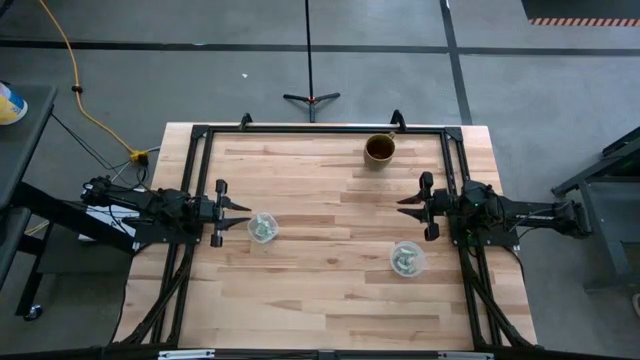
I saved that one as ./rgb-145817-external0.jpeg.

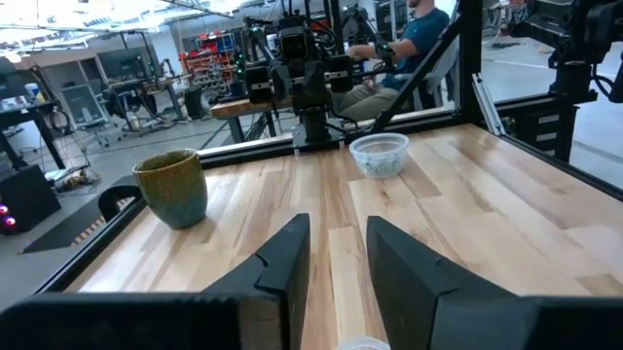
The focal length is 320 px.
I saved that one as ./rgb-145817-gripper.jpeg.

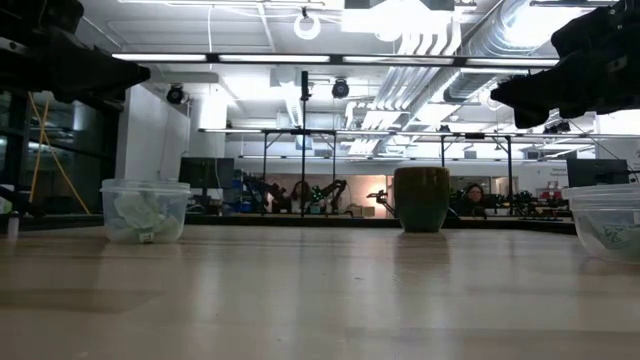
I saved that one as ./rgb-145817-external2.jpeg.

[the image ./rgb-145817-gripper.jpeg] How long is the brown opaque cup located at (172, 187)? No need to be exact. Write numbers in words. thirteen centimetres
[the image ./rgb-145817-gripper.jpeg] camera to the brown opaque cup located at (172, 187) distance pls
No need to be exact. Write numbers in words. forty-eight centimetres
